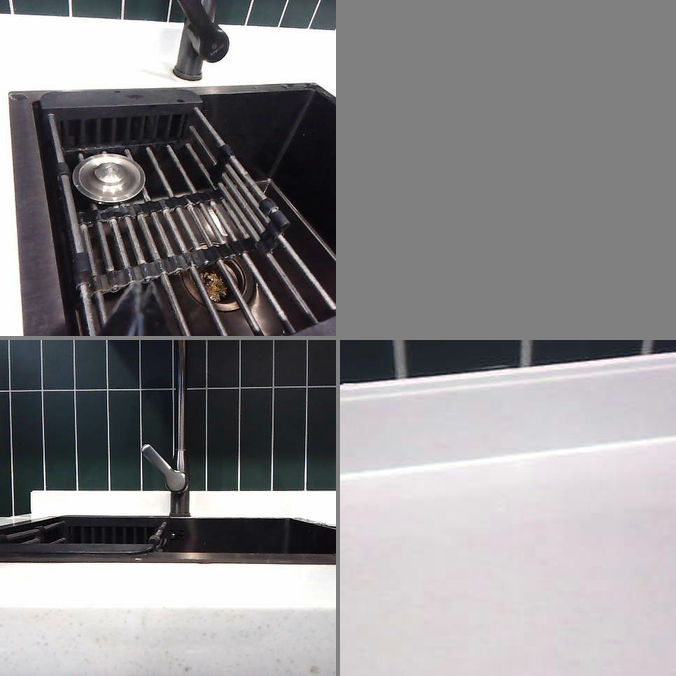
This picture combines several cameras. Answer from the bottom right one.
(1) How far does pixel (374, 665) lie from the point of view of this shot?
Solution: 10.5 inches from the camera.
(2) When you look at this photo, can you tell me which of the two, pixel (416, 580) or pixel (493, 474), is positioned farther away from the camera that took it?
Solution: Pixel (493, 474) is further.
(3) Given 30 inches, is the white counter seen at (557, 626) nearer the camera than that?
Solution: yep
(4) Guess how far pixel (390, 604) is from the lens.
Solution: Roughly 11.9 inches from the viewpoint.
(5) Determine the distance from the white counter seen at (557, 626) to pixel (416, 580).
Solution: Straight line: 3.0 inches.
(6) What's nearer the camera in this picture, pixel (381, 623) or pixel (585, 555)?
Solution: Should be pixel (381, 623).
